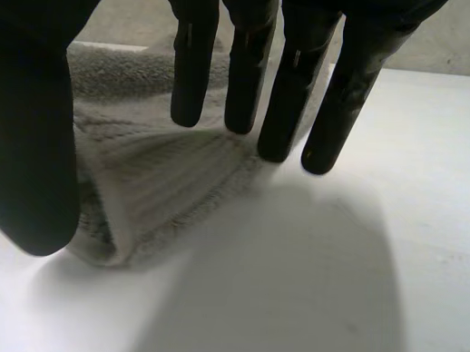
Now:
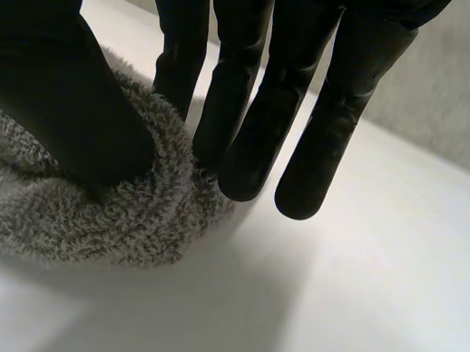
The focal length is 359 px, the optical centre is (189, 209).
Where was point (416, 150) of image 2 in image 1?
[436, 76]
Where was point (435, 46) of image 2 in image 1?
out of view
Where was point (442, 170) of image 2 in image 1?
out of view
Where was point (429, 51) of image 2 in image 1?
out of view
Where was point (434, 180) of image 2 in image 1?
out of view
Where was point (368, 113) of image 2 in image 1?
hidden
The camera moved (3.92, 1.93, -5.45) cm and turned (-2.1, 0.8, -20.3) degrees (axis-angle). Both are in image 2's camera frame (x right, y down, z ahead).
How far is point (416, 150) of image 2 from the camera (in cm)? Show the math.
In image 1: (436, 76)
Lens distortion: small
With the camera's turn undone = (436, 76) rotated by (2.1, -0.8, 20.3) degrees = (464, 156)
Disparity in x = 464 - 416 = 48 px
Pixels from centre = 464 - 189 = 275 px
Depth = (focal length * move right - pixels from centre * move ahead) / disparity = (359 * 3.92 - 275 * (-5.45)) / 48 = (1407.28 - (-1498.75)) / 48 = 2906.03 / 48 = 60.5 cm
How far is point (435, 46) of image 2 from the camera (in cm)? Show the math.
In image 1: out of view, so can't triangulate
Depth ≈ 55.1 cm
